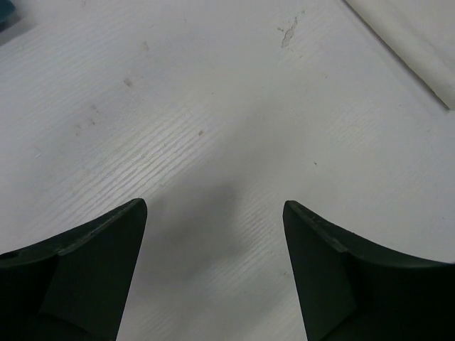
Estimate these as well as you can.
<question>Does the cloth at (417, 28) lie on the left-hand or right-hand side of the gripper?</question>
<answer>right</answer>
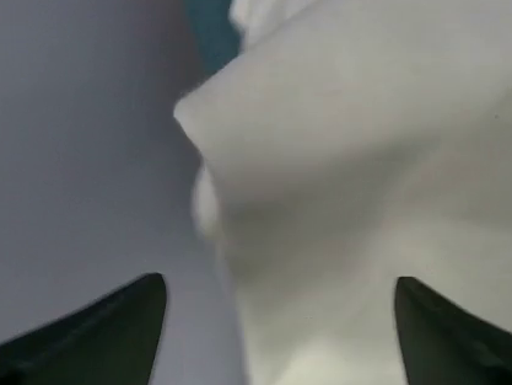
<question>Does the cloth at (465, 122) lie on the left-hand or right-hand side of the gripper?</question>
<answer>right</answer>
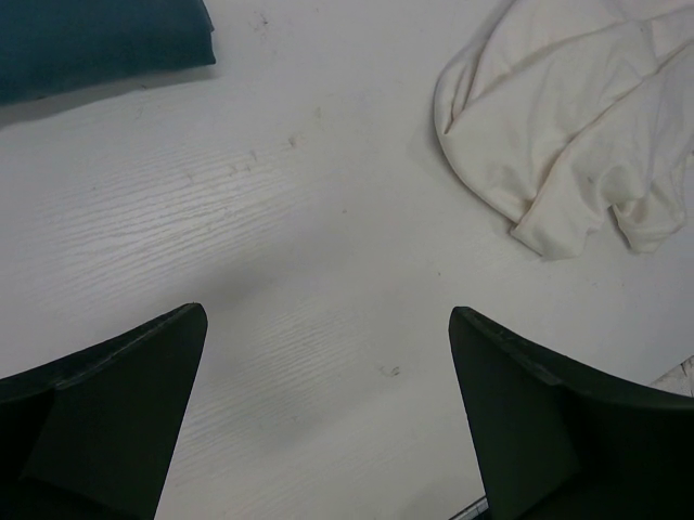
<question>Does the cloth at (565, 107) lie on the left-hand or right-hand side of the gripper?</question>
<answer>right</answer>
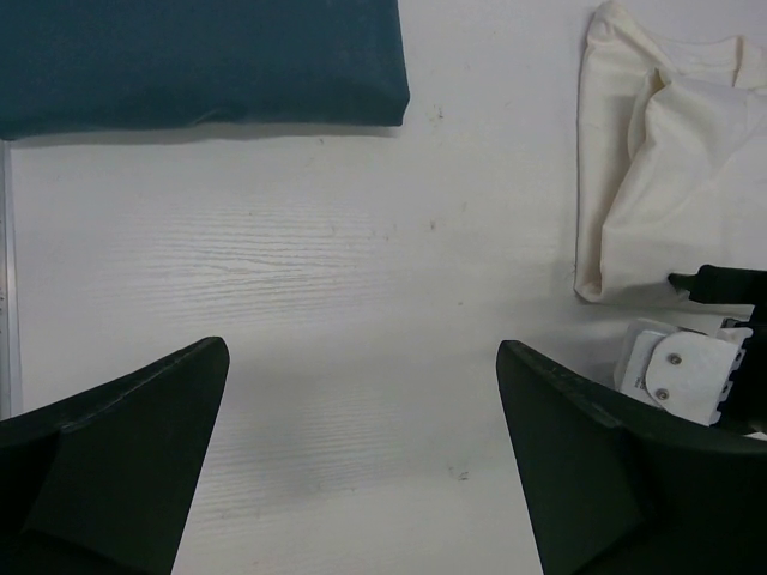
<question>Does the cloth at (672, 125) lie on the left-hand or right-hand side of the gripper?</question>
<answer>right</answer>
